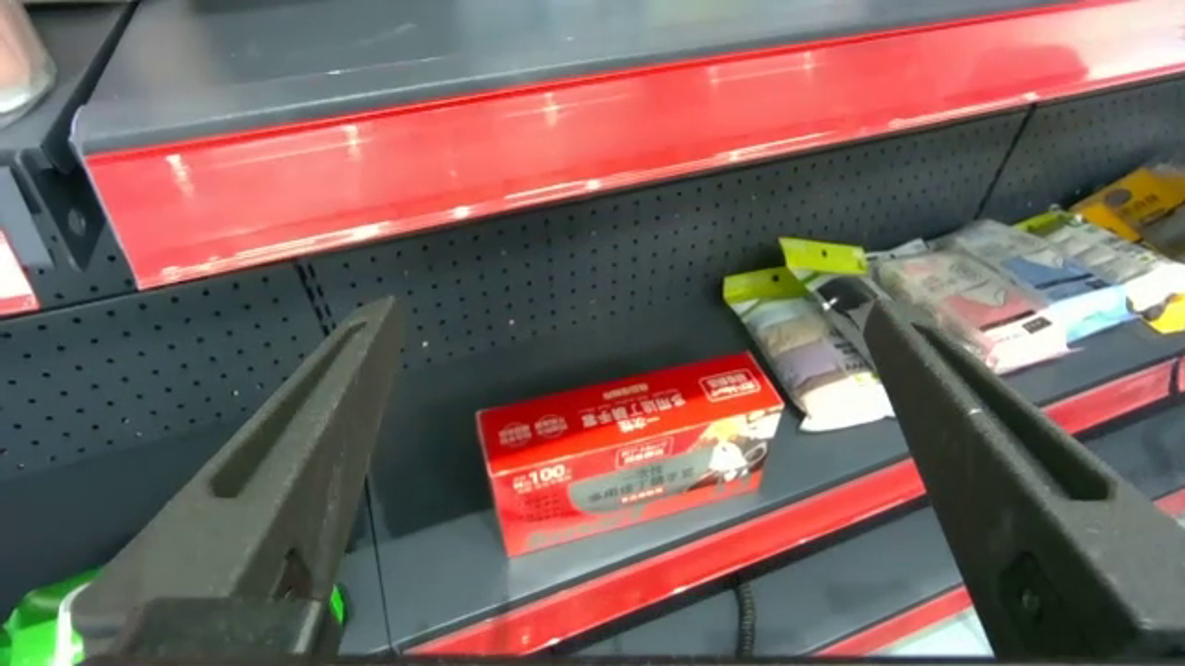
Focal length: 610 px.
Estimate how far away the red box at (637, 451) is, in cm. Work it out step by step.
Physical size ≈ 23.2 cm
Endpoints: (491, 484), (779, 420)
Size in pixels = √((779 − 491)² + (484 − 420)²) = 295 px
Depth = focal length × physical size / size in pixels = 610 × 23.2 / 295 = 48.0 cm
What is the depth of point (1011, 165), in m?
0.815
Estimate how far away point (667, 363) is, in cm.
69.1
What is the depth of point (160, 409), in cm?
61.1
